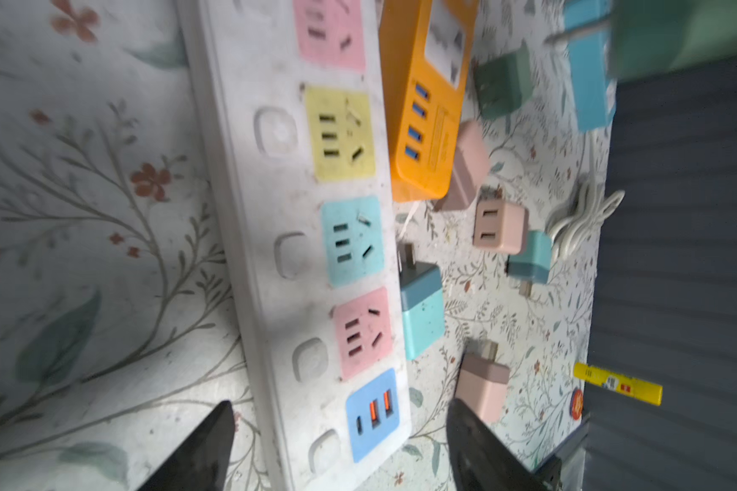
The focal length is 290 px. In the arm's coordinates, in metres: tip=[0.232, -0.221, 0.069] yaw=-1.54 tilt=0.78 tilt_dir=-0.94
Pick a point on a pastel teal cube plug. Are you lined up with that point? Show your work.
Pastel teal cube plug: pixel (420, 277)
Where the gripper would land if lowered straight down: (300, 384)
Error right in the image ≈ 0.086 m
Error up in the image ≈ 0.031 m
Image right, in the arm's axes = (cos(yaw), sin(yaw)) = (cos(-1.54), sin(-1.54)) = (0.031, -1.000)
Image up, in the arm's axes = (-sin(yaw), cos(yaw)) = (1.000, 0.031)
Move = error right × image right + error up × image up = 0.086 × (0.031, -1.000) + 0.031 × (1.000, 0.031) = (0.034, -0.085) m
Target = tip + move = (0.232, -0.221) + (0.034, -0.085) = (0.266, -0.306) m
Length of the move = √(0.034² + (-0.085)²) = 0.092 m
Lined up (within 0.02 m)? 0.092 ≥ 0.02, so no
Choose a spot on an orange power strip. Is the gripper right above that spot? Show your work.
Orange power strip: pixel (428, 28)
Where the gripper would land if lowered straight down: (300, 384)
Error right in the image ≈ 0.078 m
Error up in the image ≈ 0.157 m
Image right, in the arm's axes = (cos(yaw), sin(yaw)) = (cos(-1.54), sin(-1.54)) = (0.031, -1.000)
Image up, in the arm's axes = (-sin(yaw), cos(yaw)) = (1.000, 0.031)
Move = error right × image right + error up × image up = 0.078 × (0.031, -1.000) + 0.157 × (1.000, 0.031) = (0.159, -0.073) m
Target = tip + move = (0.232, -0.221) + (0.159, -0.073) = (0.391, -0.294) m
Length of the move = √(0.159² + (-0.073)²) = 0.175 m
Lined up (within 0.02 m)? 0.175 ≥ 0.02, so no
